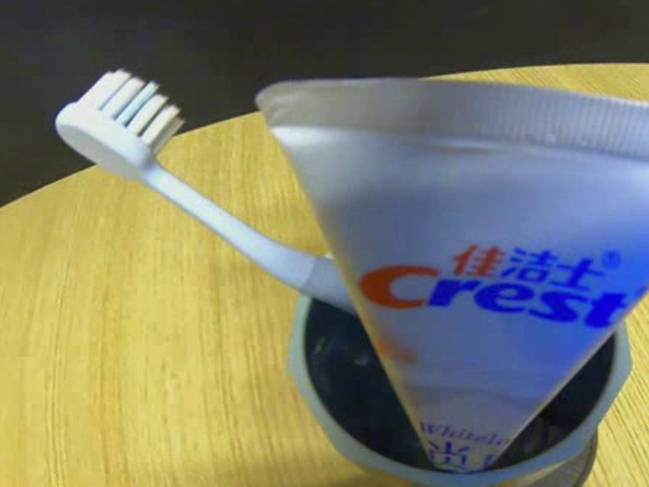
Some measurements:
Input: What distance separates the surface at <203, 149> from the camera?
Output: 41.2 centimeters
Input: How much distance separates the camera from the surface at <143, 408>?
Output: 28.8 centimeters
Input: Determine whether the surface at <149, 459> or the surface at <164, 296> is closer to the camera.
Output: the surface at <149, 459>
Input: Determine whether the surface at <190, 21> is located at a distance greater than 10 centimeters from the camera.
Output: yes
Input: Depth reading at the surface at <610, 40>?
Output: 37.3 centimeters
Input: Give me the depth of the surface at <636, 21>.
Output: 34.4 centimeters
